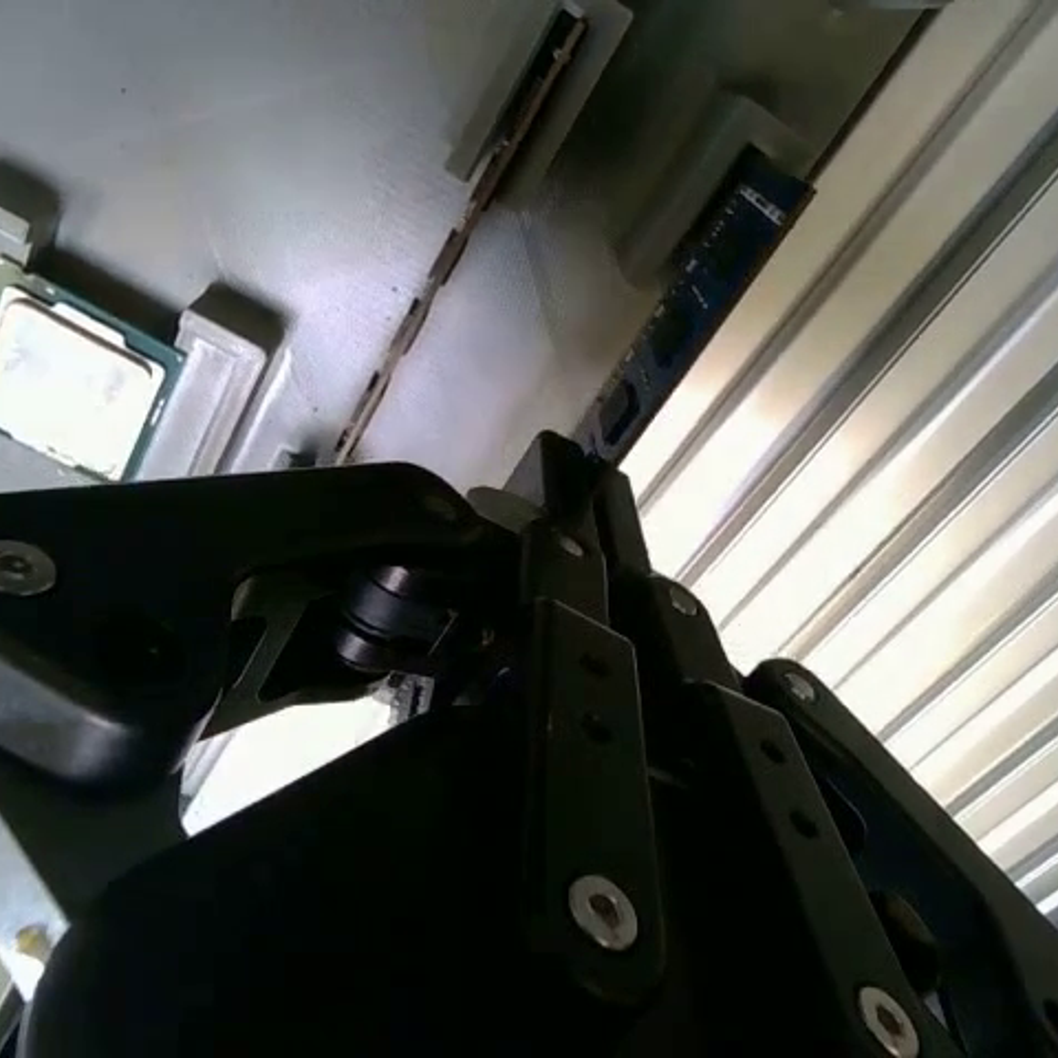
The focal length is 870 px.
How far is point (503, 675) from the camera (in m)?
0.095
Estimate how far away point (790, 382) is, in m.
0.191
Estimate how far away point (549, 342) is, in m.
0.182
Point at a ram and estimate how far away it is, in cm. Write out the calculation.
Location: (695, 300)
Edges: (593, 450), (781, 168)
Apparent span = √((781 - 593)² + (450 - 168)²) = 339 px
Actual span ≈ 5.5 cm
Depth = focal length · actual span / apparent span = 870 · 5.5 / 339 = 14.1 cm
